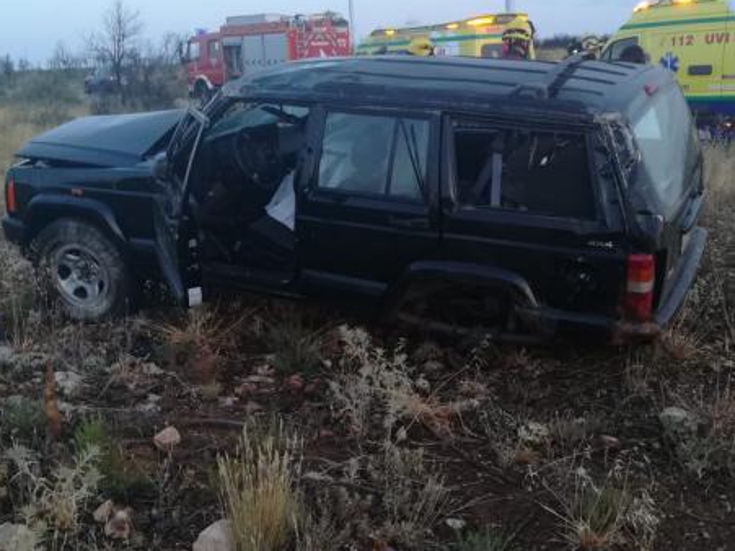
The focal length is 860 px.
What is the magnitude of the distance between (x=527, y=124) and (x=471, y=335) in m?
1.21

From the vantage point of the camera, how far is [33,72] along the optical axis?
4508cm

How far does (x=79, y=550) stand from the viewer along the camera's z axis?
342 cm

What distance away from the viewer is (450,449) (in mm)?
4294

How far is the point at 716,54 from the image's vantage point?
1437 cm

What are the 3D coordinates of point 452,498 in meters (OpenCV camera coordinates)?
(0.38, 0.99, 3.82)

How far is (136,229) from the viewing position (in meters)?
5.73

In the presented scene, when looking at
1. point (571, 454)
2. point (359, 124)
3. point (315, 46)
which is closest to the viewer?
point (571, 454)

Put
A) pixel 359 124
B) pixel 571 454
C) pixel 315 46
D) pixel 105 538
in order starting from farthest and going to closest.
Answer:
1. pixel 315 46
2. pixel 359 124
3. pixel 571 454
4. pixel 105 538

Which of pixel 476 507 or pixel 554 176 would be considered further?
pixel 554 176

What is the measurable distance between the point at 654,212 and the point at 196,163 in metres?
2.79

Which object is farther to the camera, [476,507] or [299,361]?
[299,361]

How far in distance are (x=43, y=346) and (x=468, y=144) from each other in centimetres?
300

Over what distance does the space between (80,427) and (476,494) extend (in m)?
2.00

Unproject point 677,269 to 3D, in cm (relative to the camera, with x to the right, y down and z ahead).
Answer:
(177, -3, 485)

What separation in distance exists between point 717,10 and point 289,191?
37.7ft

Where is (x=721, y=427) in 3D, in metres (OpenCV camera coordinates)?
(1.75, 0.75, 4.19)

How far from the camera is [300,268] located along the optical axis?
5.28 meters

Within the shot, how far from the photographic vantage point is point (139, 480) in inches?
151

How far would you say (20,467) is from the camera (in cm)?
373

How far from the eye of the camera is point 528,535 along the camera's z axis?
3582mm

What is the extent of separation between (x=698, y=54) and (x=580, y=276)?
38.6ft

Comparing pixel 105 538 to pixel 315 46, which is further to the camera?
pixel 315 46
